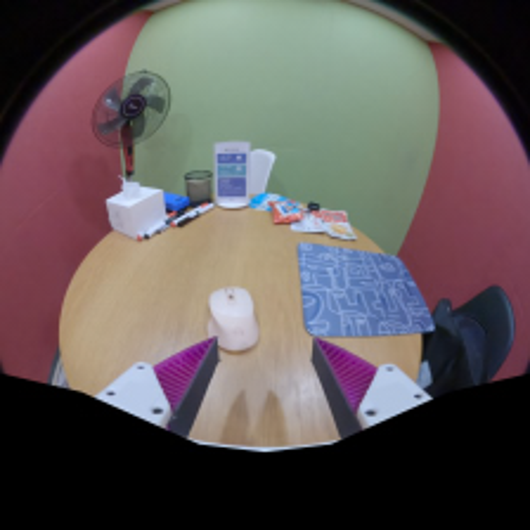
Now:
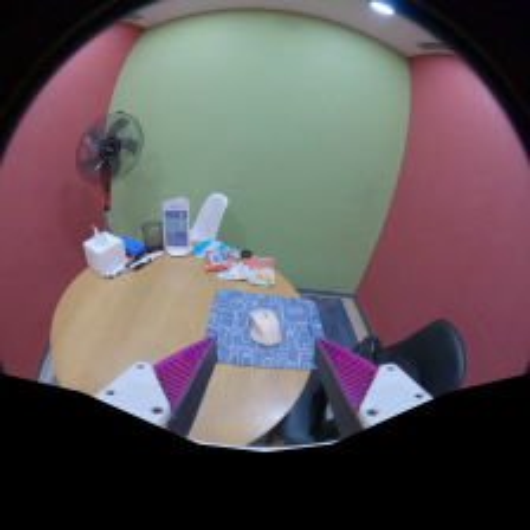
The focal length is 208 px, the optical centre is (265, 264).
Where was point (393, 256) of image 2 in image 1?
[436, 223]
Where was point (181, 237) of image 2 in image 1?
[237, 185]
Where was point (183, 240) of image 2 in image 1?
[241, 188]
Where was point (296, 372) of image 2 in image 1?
[411, 338]
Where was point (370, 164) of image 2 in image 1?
[409, 129]
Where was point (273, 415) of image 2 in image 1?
hidden
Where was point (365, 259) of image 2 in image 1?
[406, 224]
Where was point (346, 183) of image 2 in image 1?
[389, 145]
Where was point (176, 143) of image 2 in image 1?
[205, 102]
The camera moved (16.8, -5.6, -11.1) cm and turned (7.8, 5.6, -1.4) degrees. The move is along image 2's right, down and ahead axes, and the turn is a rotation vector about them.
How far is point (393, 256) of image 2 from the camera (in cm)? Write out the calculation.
Match in image 1: (436, 223)
Lens distortion: too large to triangulate
Estimated depth ~ 135.4 cm
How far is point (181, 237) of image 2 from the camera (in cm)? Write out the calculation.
Match in image 1: (237, 185)
Lens distortion: too large to triangulate
Estimated depth ~ 69.9 cm
